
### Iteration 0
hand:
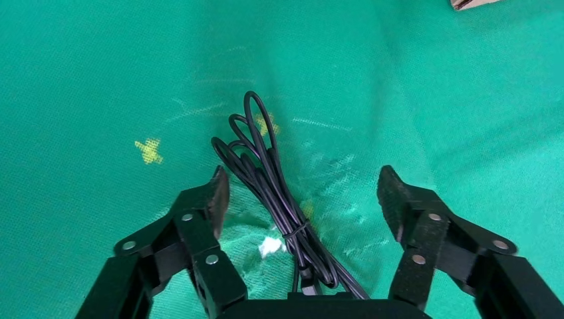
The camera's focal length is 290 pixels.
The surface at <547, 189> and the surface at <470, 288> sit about 16.6 centimeters from each other.

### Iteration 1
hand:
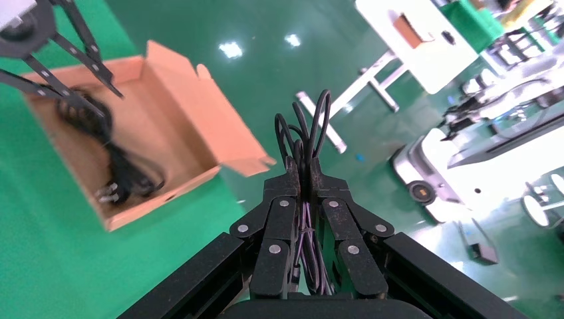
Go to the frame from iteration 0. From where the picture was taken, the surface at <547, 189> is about 20.9 centimeters away.
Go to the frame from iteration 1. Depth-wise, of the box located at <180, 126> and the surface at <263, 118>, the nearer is the box located at <180, 126>.
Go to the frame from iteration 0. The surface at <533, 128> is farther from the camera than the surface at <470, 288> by 10.8 centimeters.
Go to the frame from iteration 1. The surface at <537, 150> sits 155.0 centimeters from the camera.
